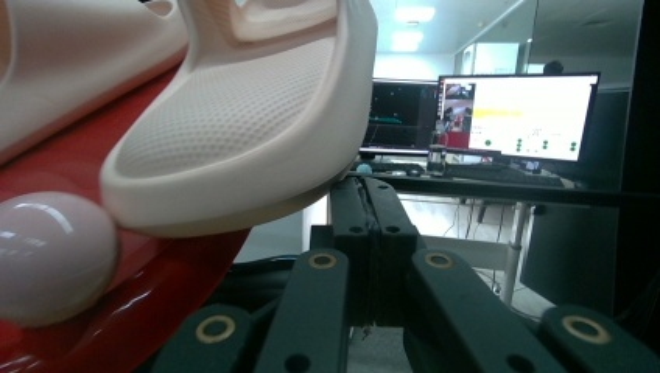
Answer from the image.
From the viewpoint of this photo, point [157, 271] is 136 mm away.
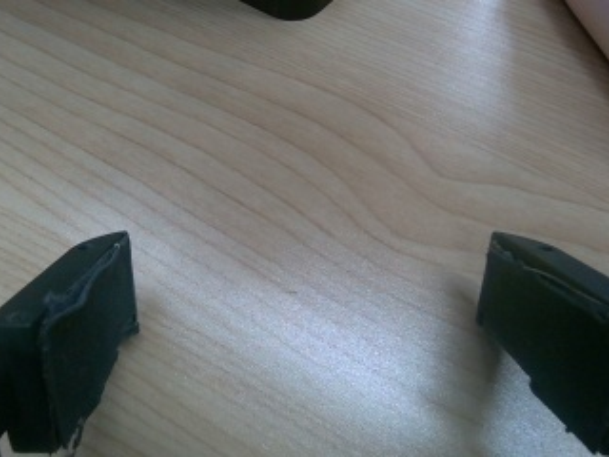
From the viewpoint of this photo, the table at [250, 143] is 125 mm away.
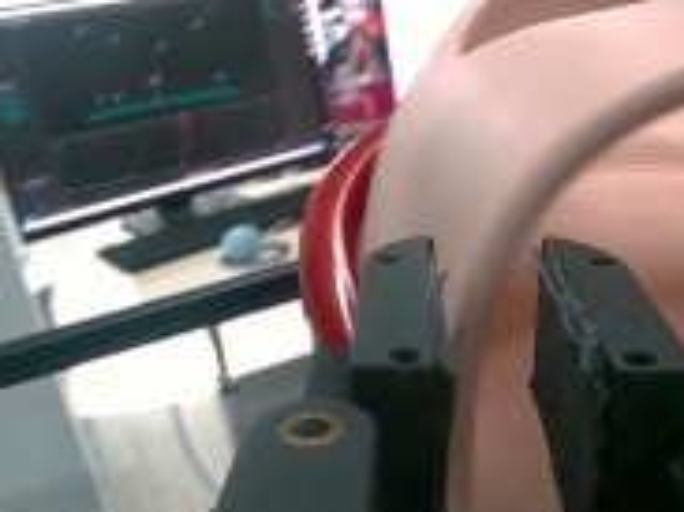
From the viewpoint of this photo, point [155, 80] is 1498 mm away.
